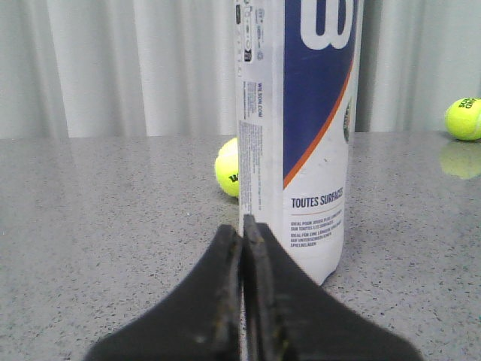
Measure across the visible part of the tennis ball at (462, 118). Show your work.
Physical span ≈ 6.3 cm
Opposite edges: (462, 98), (462, 140)
Apparent span = 140 − 98 = 42 px
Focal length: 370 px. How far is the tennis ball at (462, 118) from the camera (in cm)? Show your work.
Distance = focal length × physical span ÷ apparent span = 370 × 6.3 ÷ 42 = 55.5 cm
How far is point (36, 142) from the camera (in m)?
0.654
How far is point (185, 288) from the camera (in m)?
0.079
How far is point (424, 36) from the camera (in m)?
0.630
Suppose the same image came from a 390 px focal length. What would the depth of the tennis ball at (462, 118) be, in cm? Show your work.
Distance = focal length × physical span ÷ apparent span = 390 × 6.3 ÷ 42 = 58.5 cm
